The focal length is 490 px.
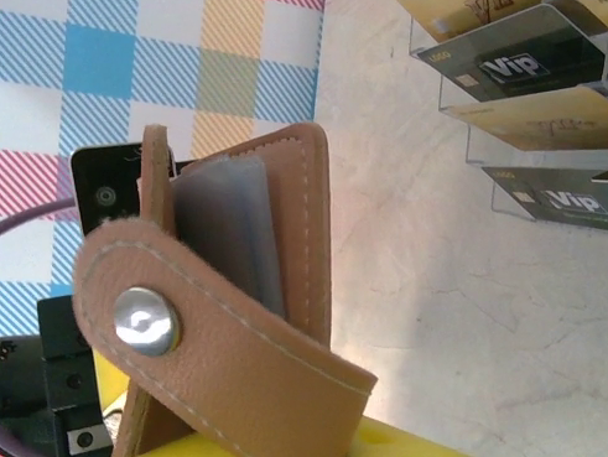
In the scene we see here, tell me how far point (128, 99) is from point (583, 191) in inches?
23.67

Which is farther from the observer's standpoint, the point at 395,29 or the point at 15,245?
the point at 15,245

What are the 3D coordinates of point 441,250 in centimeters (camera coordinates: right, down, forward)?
(10.6, 1.7, 37.7)

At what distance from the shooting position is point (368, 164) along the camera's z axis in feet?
1.681

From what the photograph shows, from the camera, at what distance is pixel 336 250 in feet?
1.881

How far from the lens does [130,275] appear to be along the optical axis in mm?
60

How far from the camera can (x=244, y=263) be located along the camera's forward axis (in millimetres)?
82

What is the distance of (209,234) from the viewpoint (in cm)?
8.3

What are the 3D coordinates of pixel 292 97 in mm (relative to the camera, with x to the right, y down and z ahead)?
(-17, -196, 738)

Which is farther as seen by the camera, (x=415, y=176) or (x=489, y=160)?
(x=415, y=176)

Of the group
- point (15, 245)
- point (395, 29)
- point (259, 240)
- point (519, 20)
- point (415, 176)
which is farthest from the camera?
point (15, 245)

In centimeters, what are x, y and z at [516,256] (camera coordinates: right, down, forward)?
(13.1, 1.8, 30.1)

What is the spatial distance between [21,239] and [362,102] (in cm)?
47.0

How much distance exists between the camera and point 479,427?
31.5cm

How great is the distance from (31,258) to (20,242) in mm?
25

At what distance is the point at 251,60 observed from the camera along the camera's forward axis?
718 millimetres

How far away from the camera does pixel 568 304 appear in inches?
10.26

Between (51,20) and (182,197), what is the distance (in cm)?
68.1

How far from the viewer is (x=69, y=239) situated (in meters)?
0.649

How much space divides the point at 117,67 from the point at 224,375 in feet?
2.267

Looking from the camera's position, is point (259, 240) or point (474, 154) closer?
point (259, 240)

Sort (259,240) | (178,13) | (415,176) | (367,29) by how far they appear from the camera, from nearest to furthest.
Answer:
(259,240)
(415,176)
(367,29)
(178,13)

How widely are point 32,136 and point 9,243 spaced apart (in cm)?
14.3
